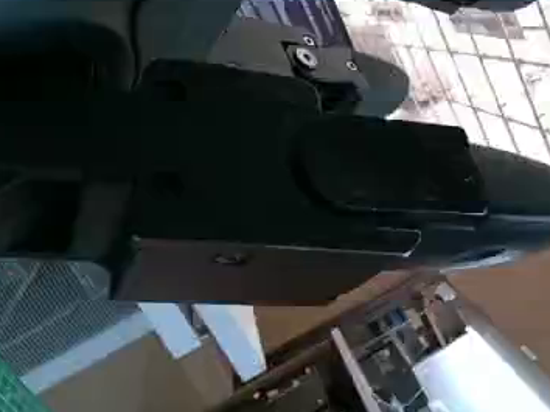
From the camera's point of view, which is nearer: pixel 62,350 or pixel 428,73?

pixel 62,350

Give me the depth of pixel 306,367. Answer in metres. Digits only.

3.10

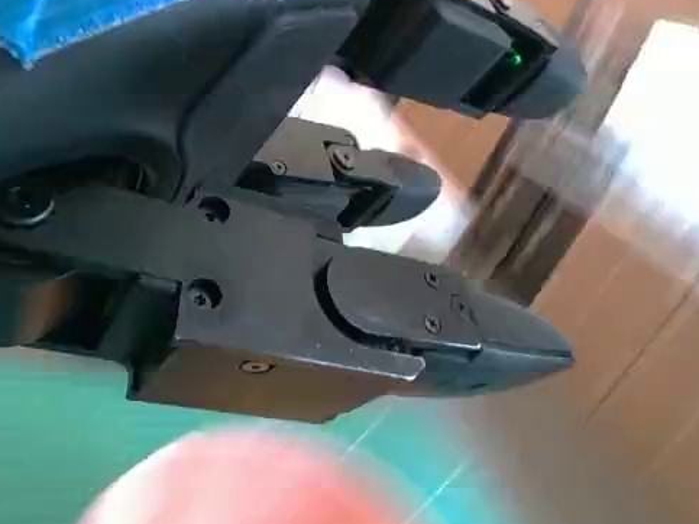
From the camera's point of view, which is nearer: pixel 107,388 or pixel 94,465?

pixel 94,465

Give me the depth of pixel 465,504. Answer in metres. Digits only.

0.56

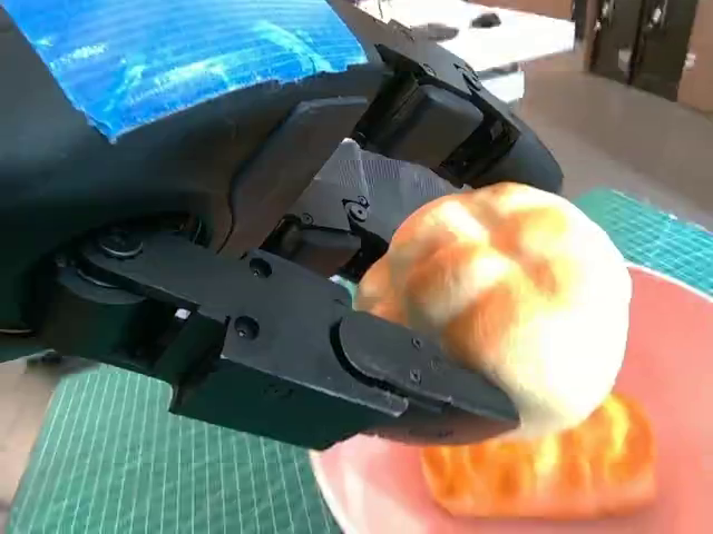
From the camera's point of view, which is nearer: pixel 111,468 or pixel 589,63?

pixel 111,468

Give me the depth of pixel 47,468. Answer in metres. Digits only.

0.31

